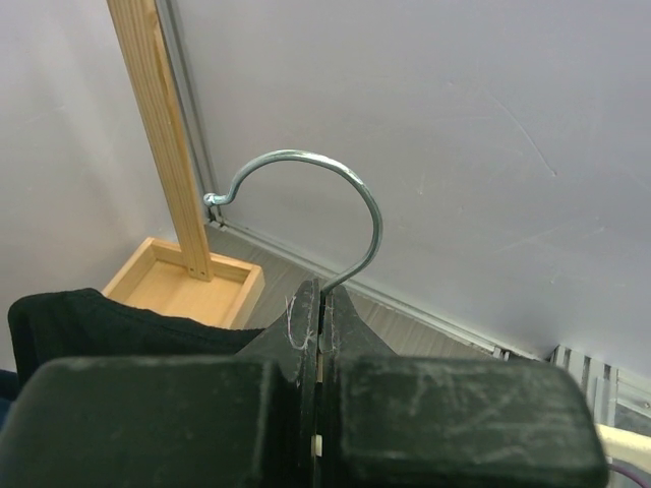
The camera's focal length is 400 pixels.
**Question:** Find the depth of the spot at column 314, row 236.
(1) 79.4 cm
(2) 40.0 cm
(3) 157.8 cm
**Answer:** (1)

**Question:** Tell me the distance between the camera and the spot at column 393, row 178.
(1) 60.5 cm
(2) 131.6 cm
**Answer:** (1)

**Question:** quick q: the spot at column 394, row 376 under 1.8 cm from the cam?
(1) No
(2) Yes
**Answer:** (1)

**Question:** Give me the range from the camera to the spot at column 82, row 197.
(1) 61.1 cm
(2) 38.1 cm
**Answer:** (1)

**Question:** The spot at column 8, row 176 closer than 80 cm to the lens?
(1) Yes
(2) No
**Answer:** (1)

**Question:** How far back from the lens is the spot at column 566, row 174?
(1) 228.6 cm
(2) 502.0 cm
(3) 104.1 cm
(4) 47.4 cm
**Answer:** (4)

